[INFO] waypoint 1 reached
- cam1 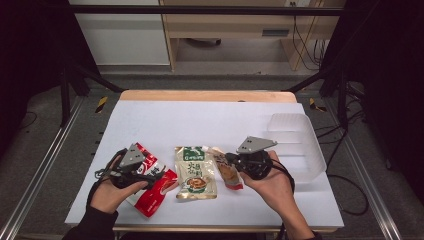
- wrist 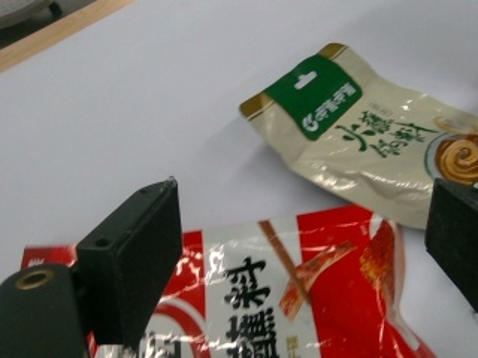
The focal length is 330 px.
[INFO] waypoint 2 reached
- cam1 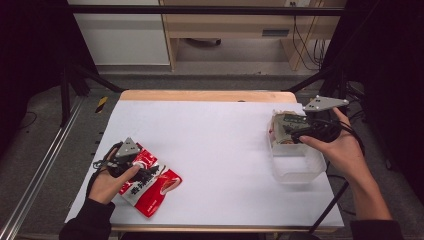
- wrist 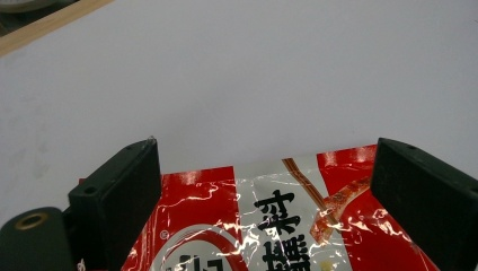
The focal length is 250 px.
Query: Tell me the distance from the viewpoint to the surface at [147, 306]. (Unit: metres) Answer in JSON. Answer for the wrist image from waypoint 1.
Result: {"result_m": 0.079}
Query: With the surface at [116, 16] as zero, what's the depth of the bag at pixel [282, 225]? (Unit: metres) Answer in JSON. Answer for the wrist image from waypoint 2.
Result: {"result_m": -0.153}
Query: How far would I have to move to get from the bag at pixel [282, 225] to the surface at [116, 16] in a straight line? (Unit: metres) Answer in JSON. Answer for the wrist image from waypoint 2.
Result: {"result_m": 0.311}
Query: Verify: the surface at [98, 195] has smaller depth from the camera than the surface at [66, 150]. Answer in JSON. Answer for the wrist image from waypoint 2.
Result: {"result": true}
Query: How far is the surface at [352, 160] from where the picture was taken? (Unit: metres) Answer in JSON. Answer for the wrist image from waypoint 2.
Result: {"result_m": 0.160}
